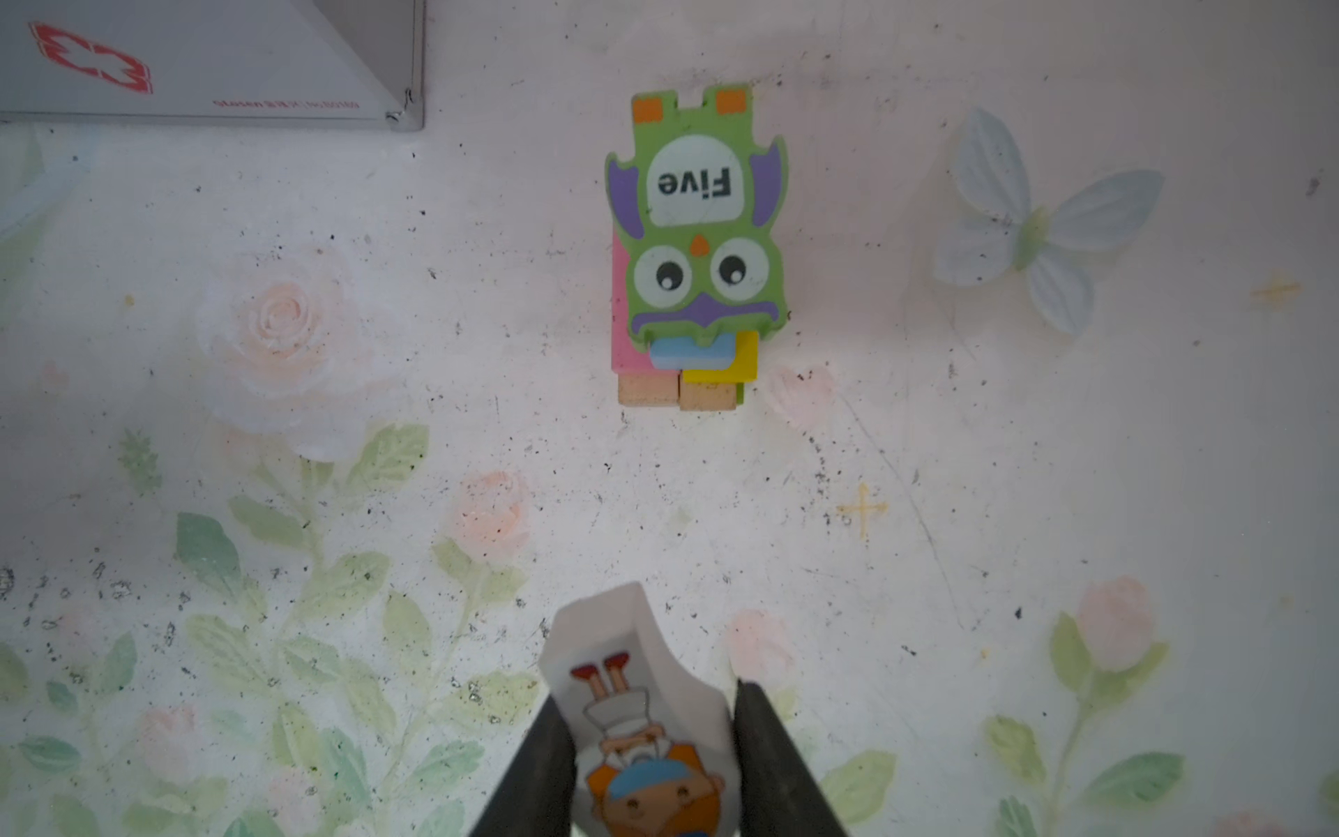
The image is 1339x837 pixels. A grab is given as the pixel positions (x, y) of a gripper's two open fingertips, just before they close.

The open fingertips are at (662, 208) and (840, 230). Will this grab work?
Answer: No

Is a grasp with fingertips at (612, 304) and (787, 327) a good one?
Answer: Yes

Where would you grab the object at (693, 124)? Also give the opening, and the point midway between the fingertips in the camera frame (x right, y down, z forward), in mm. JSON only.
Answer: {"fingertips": [[591, 260], [798, 241]], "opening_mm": 75, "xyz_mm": [13, -65, 169]}

